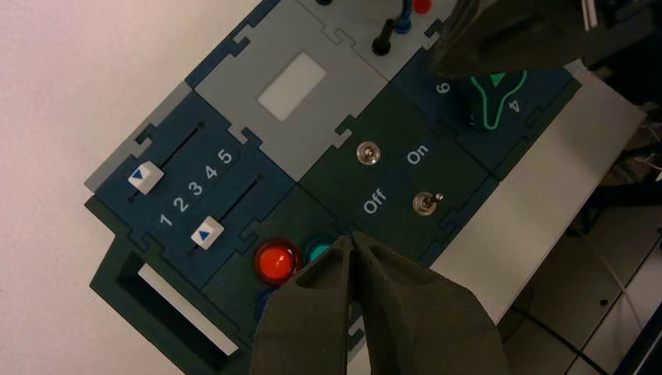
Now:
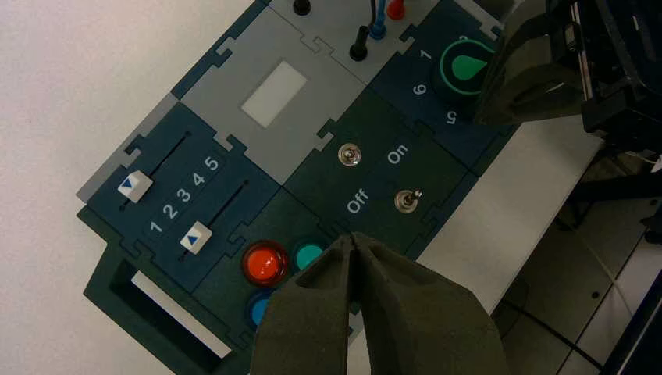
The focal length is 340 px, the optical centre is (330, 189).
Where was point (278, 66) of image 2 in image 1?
[297, 58]
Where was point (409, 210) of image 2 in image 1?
[427, 213]
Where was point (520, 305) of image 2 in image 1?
[524, 309]
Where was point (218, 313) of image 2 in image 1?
[227, 311]
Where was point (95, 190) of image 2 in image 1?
[104, 179]
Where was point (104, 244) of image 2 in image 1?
[112, 235]
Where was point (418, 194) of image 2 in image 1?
[438, 197]
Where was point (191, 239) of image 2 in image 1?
[202, 234]
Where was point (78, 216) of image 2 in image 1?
[86, 205]
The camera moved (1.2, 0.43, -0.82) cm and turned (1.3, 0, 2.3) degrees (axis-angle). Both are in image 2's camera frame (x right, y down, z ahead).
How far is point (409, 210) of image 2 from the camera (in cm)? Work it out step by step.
In image 1: (427, 213)
Lens distortion: small
Without the rotation = (427, 213) rotated by (-1.3, 0, -2.3) degrees = (428, 217)
Shift in x = 428 - 409 = 19 px
Pixels from centre = 428 - 330 = 98 px
Depth = (focal length * move right - pixels from centre * move ahead) / shift = (340 * 1.2 - 98 * (-0.82)) / 19 = (408 - (-80.36)) / 19 = 488.36 / 19 = 25.7 cm
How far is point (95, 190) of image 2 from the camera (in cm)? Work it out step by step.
In image 1: (104, 179)
Lens distortion: small
Without the rotation = (104, 179) rotated by (-1.3, 0, -2.3) degrees = (104, 196)
Shift in x = 104 - 95 = 9 px, too small to triangulate
Depth by eye: about 24.3 cm
